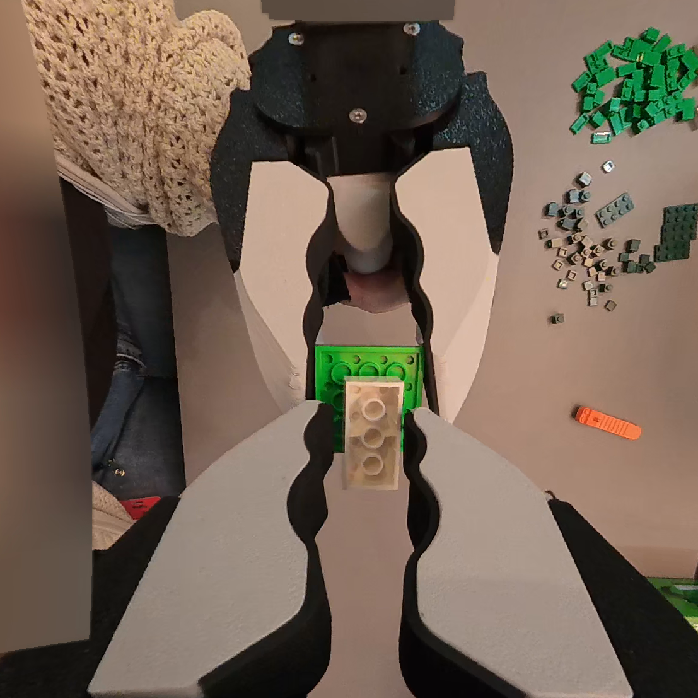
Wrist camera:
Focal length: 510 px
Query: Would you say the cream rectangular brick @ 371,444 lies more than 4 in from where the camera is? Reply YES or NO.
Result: YES
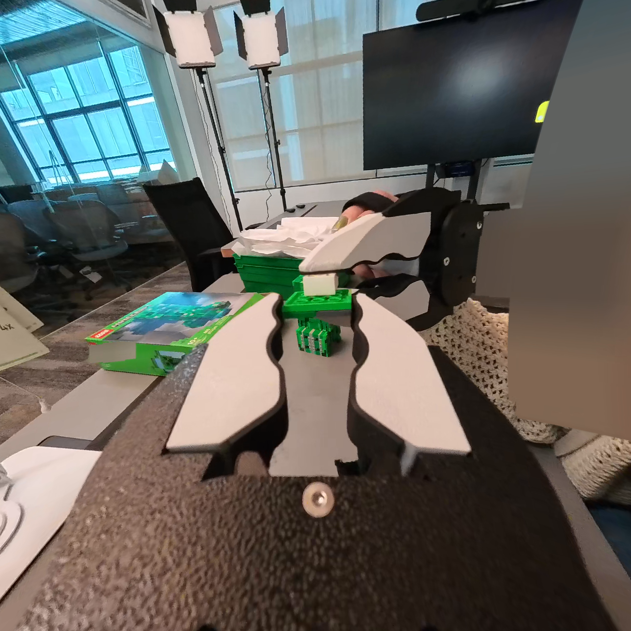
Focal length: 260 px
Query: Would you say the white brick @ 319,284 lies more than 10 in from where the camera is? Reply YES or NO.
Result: NO
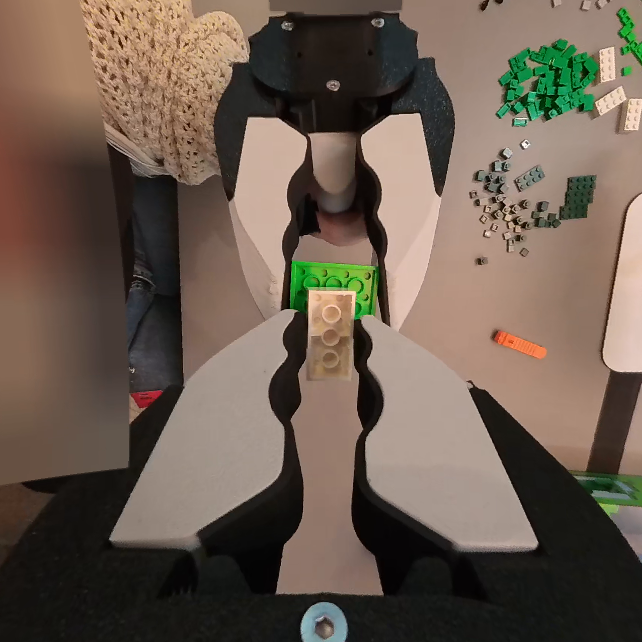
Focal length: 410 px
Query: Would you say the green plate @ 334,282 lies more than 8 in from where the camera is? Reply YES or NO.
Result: NO
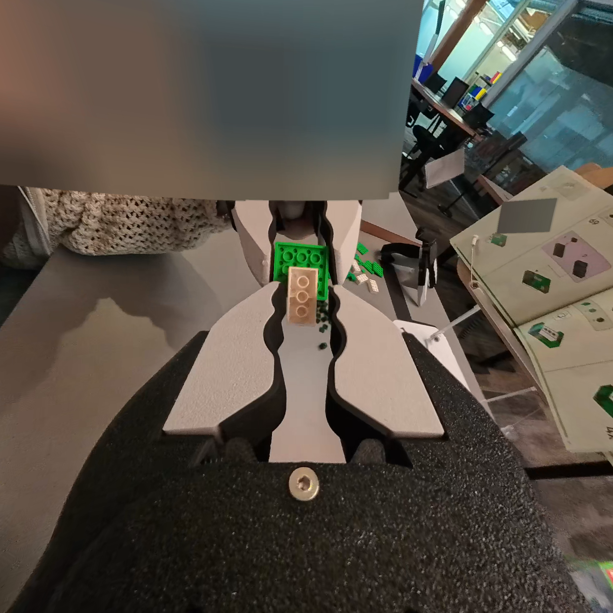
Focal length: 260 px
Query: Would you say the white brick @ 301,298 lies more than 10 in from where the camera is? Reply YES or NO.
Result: NO
